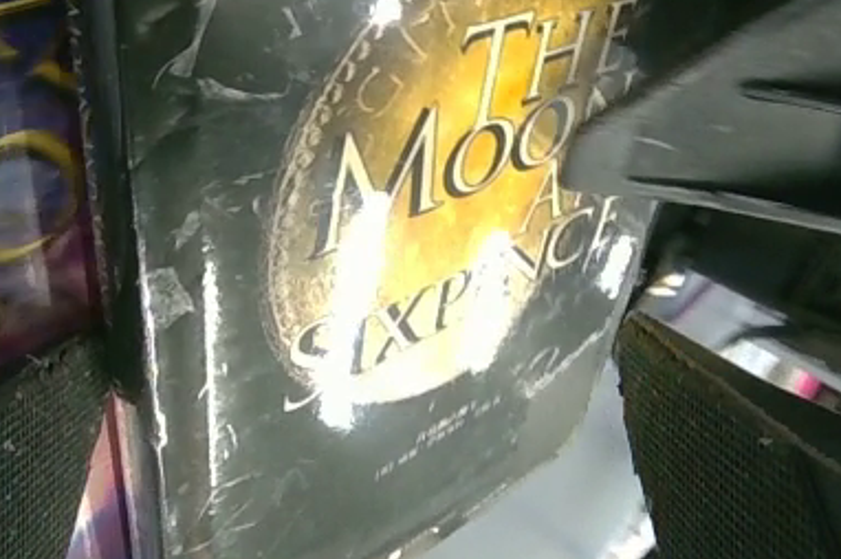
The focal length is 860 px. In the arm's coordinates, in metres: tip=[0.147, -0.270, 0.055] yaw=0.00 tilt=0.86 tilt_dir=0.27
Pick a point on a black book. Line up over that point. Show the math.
Black book: at (373, 172)
Spot straight below the gripper: (320, 303)
Offset right in the picture ≈ 0.012 m
Offset up in the picture ≈ 0.023 m
Picture right, in the arm's axes = (cos(yaw), sin(yaw)) = (cos(0.00), sin(0.00)) = (1.000, 0.000)
Picture up, in the arm's axes = (-sin(yaw), cos(yaw)) = (0.000, 1.000)
Move = offset right × picture right + offset up × picture up = 0.012 × (1.000, 0.000) + 0.023 × (0.000, 1.000) = (0.012, 0.023) m
Goal = tip + move = (0.147, -0.270) + (0.012, 0.023) = (0.159, -0.247) m
Distance to move = √(0.012² + 0.023²) = 0.026 m
Lined up to begin with (within 0.02 m)? 0.026 ≥ 0.02, so no
